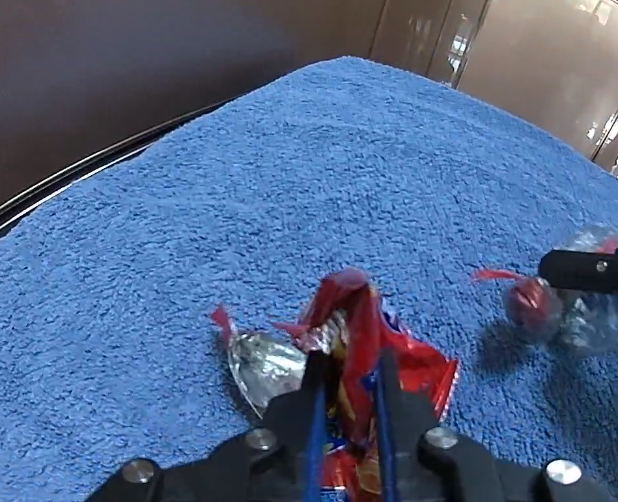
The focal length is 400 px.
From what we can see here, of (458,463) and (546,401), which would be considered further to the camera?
(546,401)

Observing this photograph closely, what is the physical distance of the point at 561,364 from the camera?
164mm

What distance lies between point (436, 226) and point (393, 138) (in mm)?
98

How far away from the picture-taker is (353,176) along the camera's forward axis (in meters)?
0.24

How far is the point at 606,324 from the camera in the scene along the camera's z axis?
153 mm

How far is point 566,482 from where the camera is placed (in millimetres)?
56

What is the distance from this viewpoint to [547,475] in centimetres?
5.9

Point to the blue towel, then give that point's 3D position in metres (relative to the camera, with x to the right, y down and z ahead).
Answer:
[161,274], at (-0.065, 0.010, 0.168)

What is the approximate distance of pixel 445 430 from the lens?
0.254 ft

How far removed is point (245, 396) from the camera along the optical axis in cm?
13.0

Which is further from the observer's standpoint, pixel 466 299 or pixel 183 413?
pixel 466 299

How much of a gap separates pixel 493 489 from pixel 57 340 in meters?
0.15

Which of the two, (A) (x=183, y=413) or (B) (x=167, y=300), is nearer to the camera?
(A) (x=183, y=413)

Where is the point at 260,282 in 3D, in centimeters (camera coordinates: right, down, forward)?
(-2.1, 1.4, 17.4)

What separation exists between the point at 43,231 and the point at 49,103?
0.371ft

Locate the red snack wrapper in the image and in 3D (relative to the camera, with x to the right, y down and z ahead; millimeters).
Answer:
(357, 339), at (13, 25, 110)

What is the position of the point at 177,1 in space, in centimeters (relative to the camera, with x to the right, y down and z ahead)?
(-10.7, -19.2, 25.6)

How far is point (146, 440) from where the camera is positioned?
117mm

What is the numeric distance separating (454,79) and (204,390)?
1085 mm
